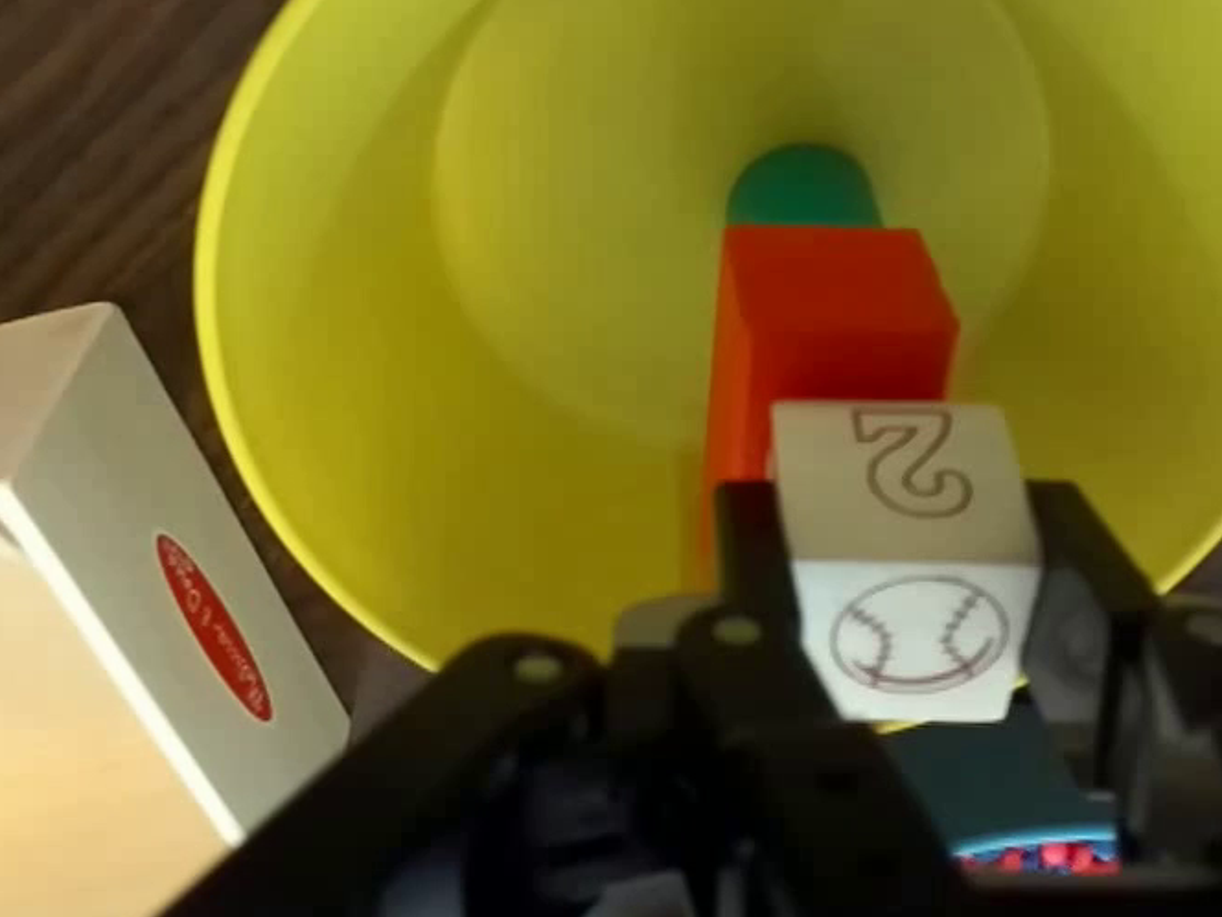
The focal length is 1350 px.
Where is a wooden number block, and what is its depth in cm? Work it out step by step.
Pixel: (910, 533)
Endpoints: (903, 402), (911, 719)
Size in the image = √((911 - 903)² + (719 - 402)²) = 317 px
Physical size ≈ 3.9 cm
Depth = focal length · physical size / size in the image = 1350 · 3.9 / 317 = 16.6 cm
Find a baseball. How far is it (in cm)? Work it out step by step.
Pixel: (919, 628)
Endpoints: (832, 635), (1011, 635)
Size in the image = 1011 - 832 = 179 px
Physical size ≈ 2.1 cm
Depth = focal length · physical size / size in the image = 1350 · 2.1 / 179 = 15.8 cm
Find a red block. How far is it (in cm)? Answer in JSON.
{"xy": [836, 321], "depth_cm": 17.8}
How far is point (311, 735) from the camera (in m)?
0.323
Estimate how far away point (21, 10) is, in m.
0.241
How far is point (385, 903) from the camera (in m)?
0.091
